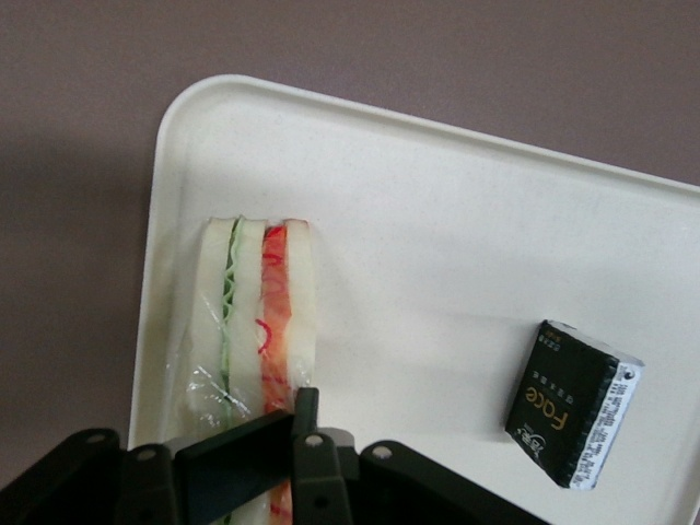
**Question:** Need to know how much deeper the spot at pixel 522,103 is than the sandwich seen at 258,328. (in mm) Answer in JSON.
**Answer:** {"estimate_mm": 60}

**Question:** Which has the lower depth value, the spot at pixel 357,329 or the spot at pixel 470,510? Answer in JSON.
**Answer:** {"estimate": "spot at pixel 470,510"}

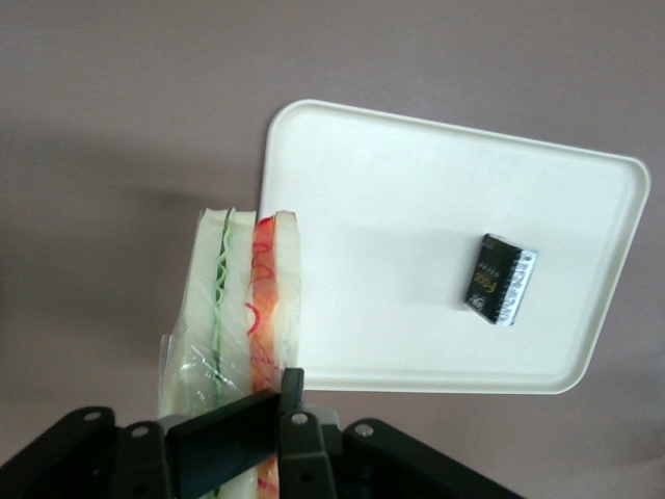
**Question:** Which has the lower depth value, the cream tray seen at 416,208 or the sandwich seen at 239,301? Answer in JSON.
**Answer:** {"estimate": "sandwich"}

